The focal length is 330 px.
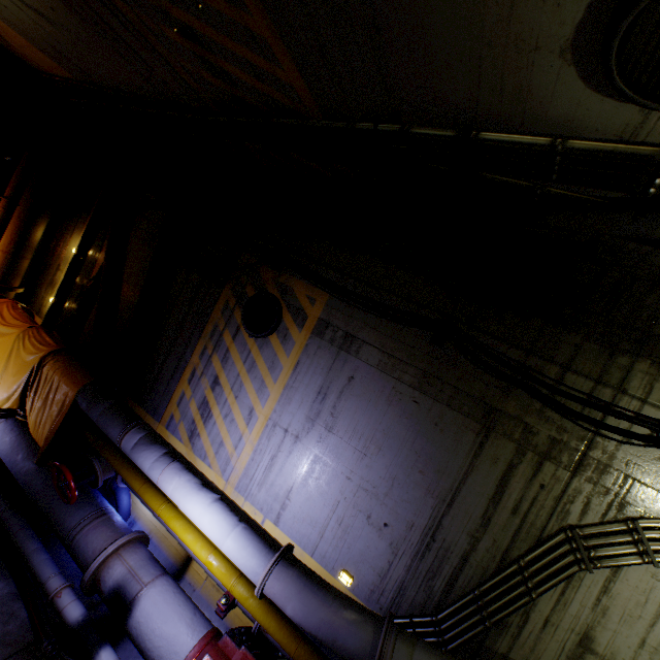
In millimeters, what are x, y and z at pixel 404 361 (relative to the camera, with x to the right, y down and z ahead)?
(1092, 459, 4820)

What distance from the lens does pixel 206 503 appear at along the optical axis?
436 cm

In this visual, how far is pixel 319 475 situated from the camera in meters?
5.05

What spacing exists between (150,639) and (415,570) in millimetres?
3543

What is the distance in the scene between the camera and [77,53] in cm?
499

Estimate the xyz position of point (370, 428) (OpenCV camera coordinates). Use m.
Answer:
(0.60, 1.45, 4.86)

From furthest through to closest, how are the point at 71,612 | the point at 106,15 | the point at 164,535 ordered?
the point at 164,535 → the point at 71,612 → the point at 106,15

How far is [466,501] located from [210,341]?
4.89m

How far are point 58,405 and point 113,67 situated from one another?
546 cm

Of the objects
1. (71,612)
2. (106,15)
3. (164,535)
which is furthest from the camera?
(164,535)

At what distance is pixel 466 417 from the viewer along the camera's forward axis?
440 cm

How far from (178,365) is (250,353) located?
5.46 ft

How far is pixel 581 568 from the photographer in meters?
3.67

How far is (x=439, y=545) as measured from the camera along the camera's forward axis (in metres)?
4.30

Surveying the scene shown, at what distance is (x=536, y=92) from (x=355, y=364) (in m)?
3.74

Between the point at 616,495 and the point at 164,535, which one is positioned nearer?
the point at 616,495

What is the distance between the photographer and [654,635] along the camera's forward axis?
3.44 metres

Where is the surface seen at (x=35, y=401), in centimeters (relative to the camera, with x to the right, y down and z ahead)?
(-541, 132, 606)

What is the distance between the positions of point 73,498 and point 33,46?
7534 mm

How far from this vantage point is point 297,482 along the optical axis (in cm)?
516

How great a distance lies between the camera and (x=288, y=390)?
546 cm

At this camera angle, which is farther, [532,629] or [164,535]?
[164,535]

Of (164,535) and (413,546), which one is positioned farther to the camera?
(164,535)
